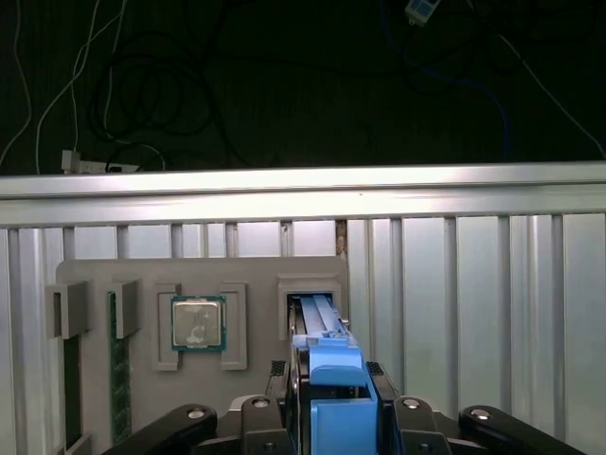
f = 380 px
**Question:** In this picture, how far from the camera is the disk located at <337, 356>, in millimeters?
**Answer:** 120

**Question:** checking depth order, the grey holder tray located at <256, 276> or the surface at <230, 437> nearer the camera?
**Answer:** surface at <230, 437>

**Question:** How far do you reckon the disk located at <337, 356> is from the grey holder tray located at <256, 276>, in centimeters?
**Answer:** 15.1

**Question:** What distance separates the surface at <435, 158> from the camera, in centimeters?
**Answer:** 109.3

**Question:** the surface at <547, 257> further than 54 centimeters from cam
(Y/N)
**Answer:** N

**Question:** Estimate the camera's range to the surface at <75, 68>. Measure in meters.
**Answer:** 1.101

